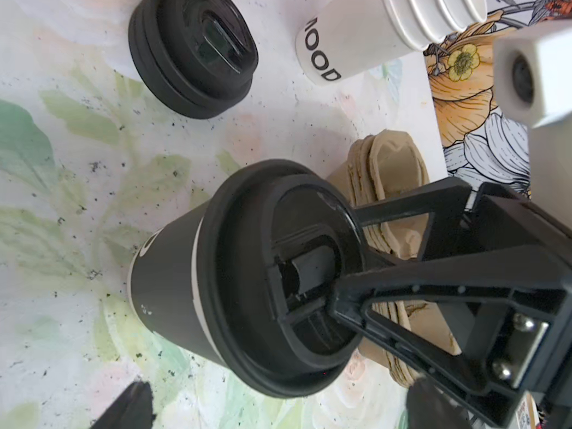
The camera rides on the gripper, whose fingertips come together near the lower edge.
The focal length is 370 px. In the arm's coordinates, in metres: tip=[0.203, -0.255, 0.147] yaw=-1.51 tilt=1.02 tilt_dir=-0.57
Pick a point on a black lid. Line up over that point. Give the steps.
Black lid: pixel (253, 248)
Going straight down, the gripper lands at: (96, 359)
Offset right in the picture ≈ 0.004 m
Offset up in the picture ≈ 0.041 m
Picture right, in the arm's axes = (cos(yaw), sin(yaw)) = (cos(-1.51), sin(-1.51)) = (0.061, -0.998)
Picture up, in the arm's axes = (-sin(yaw), cos(yaw)) = (0.998, 0.061)
Move = offset right × picture right + offset up × picture up = 0.004 × (0.061, -0.998) + 0.041 × (0.998, 0.061) = (0.041, -0.001) m
Goal = tip + move = (0.203, -0.255) + (0.041, -0.001) = (0.244, -0.256) m
Distance to move = √(0.041² + (-0.001)²) = 0.041 m
Lined up to begin with (within 0.02 m)? 0.041 ≥ 0.02, so no
